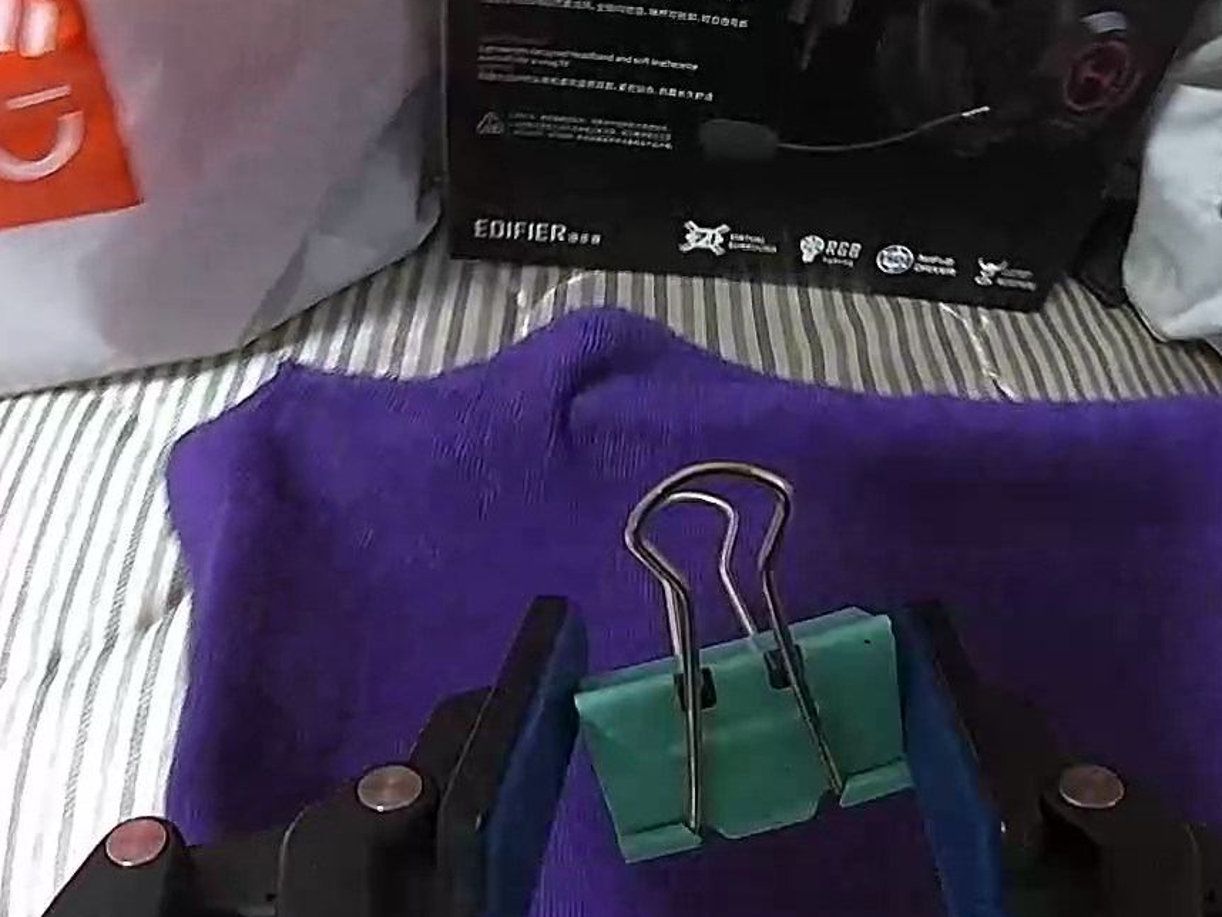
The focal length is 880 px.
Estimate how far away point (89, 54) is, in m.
0.117
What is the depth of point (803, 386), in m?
0.214
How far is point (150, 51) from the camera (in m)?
0.128
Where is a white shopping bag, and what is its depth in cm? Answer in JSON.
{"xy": [74, 29], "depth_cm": 11.1}
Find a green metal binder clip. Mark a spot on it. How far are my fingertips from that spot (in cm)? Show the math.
Where the fingertips would meet: pixel (735, 624), depth ≈ 13.1 cm
Green metal binder clip: pixel (794, 711), depth ≈ 10.5 cm
Forward = object depth - fingertip depth = 10.5 - 13.1 = -2.6 cm
Right of the fingertips ≈ 0.7 cm
Down from the fingertips ≈ 0.5 cm
Straight-line distance = √(forward² + right² + down²) = √((-2.6)² + 0.7² + 0.5²) = 2.7 cm
